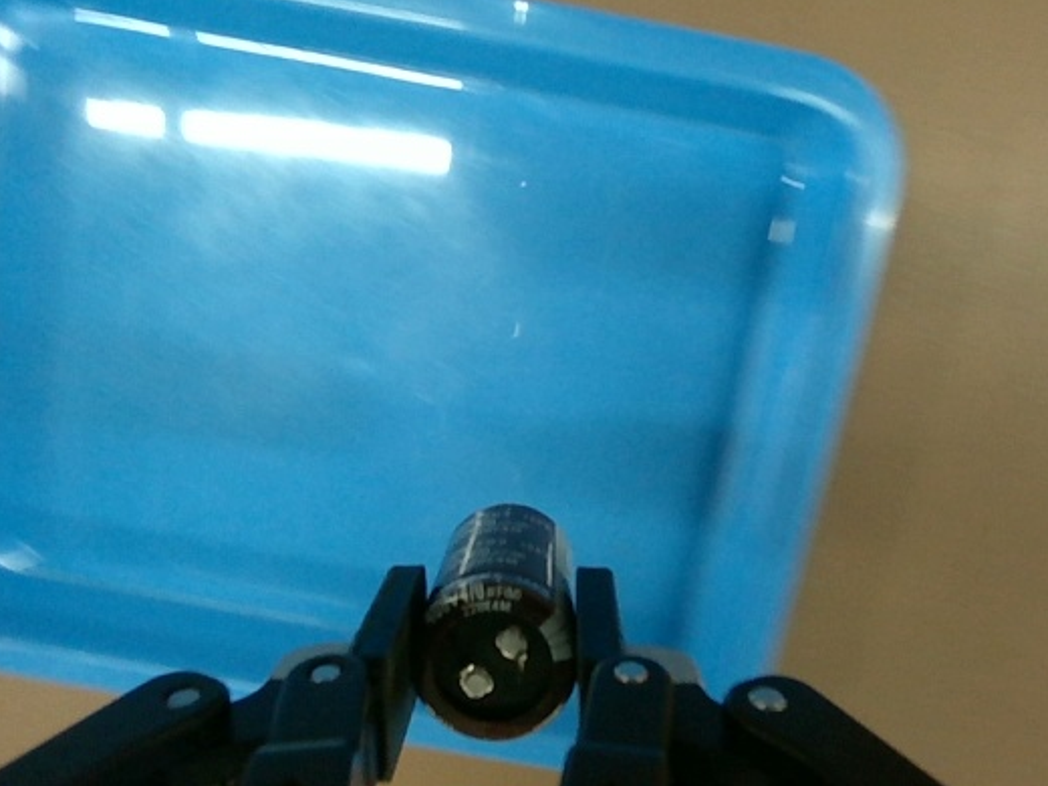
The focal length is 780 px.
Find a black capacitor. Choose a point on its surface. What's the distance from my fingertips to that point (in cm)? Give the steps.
Where the fingertips would meet: pixel (497, 640), depth ~ 16.4 cm
Black capacitor: pixel (496, 617), depth ~ 13.4 cm
Forward = object depth - fingertip depth = 13.4 - 16.4 = -3.0 cm
Right of the fingertips ~ 0.2 cm
Down from the fingertips ~ -1.5 cm
Distance = sqrt(forward**2 + right**2 + down**2) = sqrt((-3.0)**2 + 0.2**2 + (-1.5)**2) = 3.4 cm
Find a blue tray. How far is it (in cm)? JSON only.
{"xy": [299, 357], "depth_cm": 29.0}
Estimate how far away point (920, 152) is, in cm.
27.5
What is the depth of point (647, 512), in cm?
30.2
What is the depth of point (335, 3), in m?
0.24
